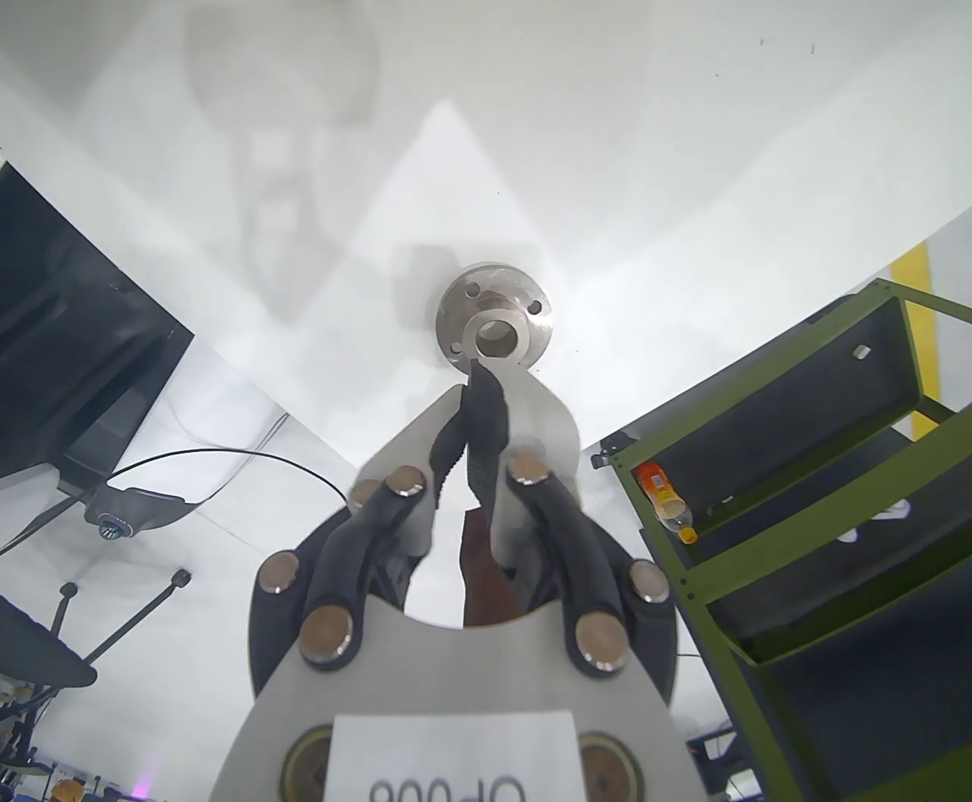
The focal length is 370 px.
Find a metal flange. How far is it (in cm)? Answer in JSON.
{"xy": [456, 311], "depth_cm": 17.3}
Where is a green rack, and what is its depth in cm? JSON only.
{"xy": [797, 494], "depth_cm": 87.7}
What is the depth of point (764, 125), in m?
0.142
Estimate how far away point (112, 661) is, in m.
1.492
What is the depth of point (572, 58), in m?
0.132
